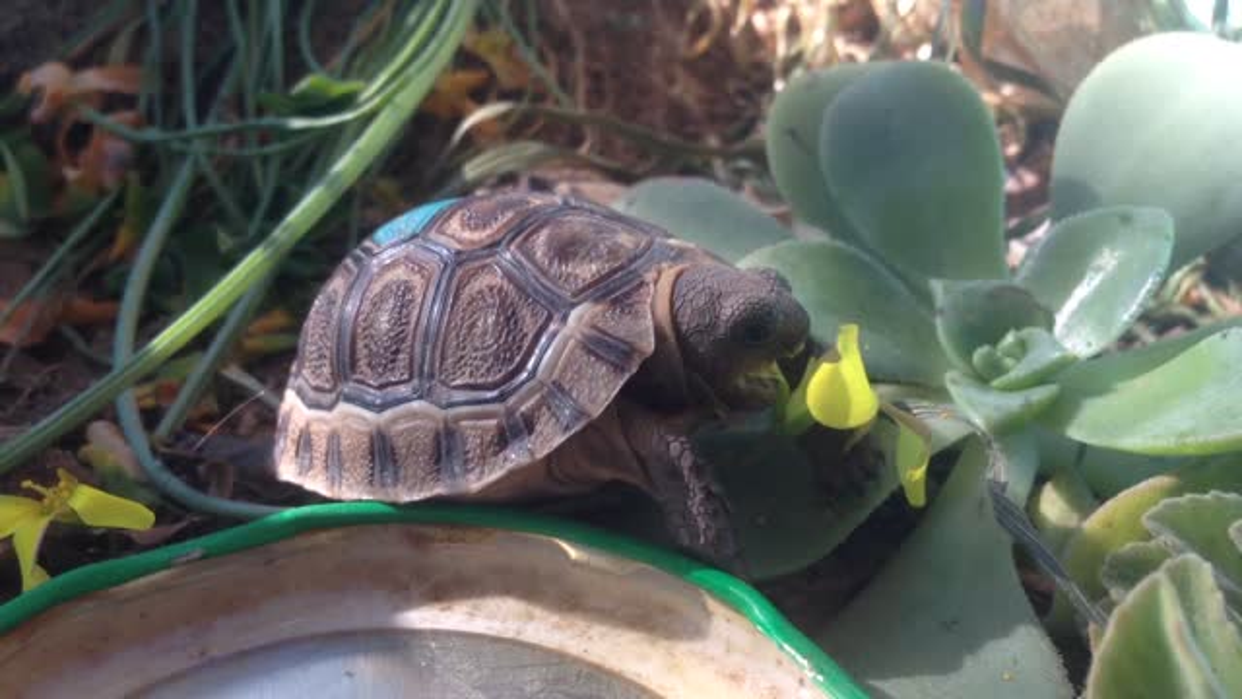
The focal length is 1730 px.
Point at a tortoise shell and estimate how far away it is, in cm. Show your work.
Location: (466, 344)
Endpoints: (276, 457), (660, 232)
Apparent span = √((660 - 276)² + (457 - 232)²) = 445 px
Real span ≈ 5.7 cm
Depth = focal length · real span / apparent span = 1730 · 5.7 / 445 = 22.2 cm
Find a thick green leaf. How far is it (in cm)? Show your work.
Location: (918, 169)
Endpoints: (868, 70), (973, 278)
Apparent span = √((973 - 868)² + (278 - 70)²) = 233 px
Real span ≈ 3.4 cm
Depth = focal length · real span / apparent span = 1730 · 3.4 / 233 = 25.2 cm
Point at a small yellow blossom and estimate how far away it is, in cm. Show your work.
Location: (858, 410)
Endpoints: (812, 366), (926, 478)
Apparent span = √((926 - 812)² + (478 - 366)²) = 160 px
Real span ≈ 1.9 cm
Depth = focal length · real span / apparent span = 1730 · 1.9 / 160 = 20.5 cm
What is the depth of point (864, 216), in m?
0.253
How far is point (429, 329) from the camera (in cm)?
22.3
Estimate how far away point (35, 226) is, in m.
0.312
